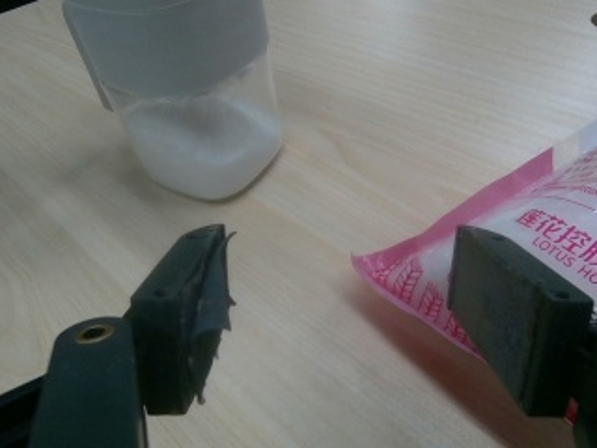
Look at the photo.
- Give me the depth of point (579, 320).
[1] 43 millimetres
[2] 67 millimetres
- 2
- I want to know how far point (303, 19) is from the camera.
[1] 389 millimetres
[2] 178 millimetres
[3] 263 millimetres
- 1
- Give me the depth of point (236, 254).
[1] 48 millimetres
[2] 77 millimetres
[3] 125 millimetres
[4] 202 millimetres
- 4
- Compute the depth of point (250, 322) in camera coordinates.
[1] 1198 millimetres
[2] 632 millimetres
[3] 334 millimetres
[4] 176 millimetres
- 4
- Point (236, 254) to point (506, 381), how far?
[1] 658 millimetres
[2] 307 millimetres
[3] 144 millimetres
- 3
